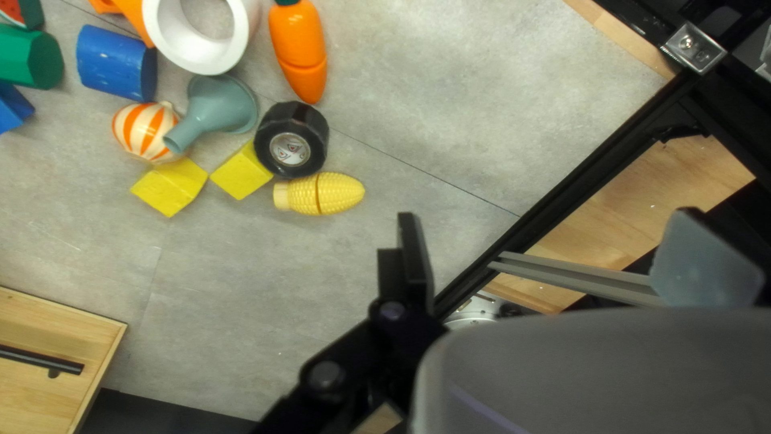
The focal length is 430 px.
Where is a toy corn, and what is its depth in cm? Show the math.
Location: (319, 194)
Endpoints: (272, 195), (365, 192)
Size in pixels = sqrt((365 - 272)^2 + (195 - 192)^2) = 93 px
Actual size: about 8.1 cm
Depth = focal length * actual size / size in pixels = 430 * 8.1 / 93 = 37.5 cm
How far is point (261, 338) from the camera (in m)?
0.597
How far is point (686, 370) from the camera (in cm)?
7.0
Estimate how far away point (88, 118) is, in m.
0.362
